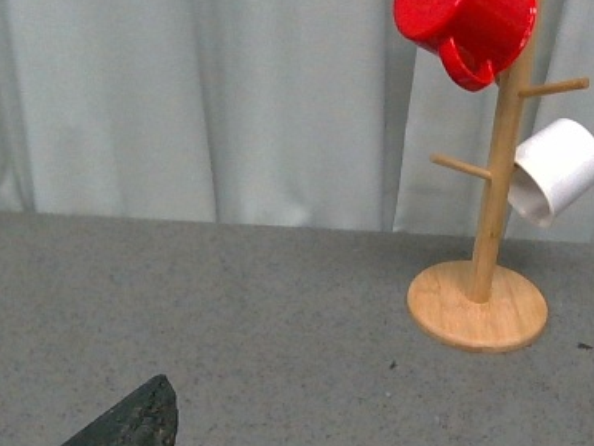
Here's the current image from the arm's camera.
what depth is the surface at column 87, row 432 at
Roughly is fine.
8 cm

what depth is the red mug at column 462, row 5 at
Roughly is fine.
39 cm

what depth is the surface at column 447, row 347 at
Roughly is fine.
53 cm

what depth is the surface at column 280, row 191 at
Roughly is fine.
70 cm

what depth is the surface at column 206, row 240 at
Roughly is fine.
69 cm

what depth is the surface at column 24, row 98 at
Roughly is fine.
69 cm

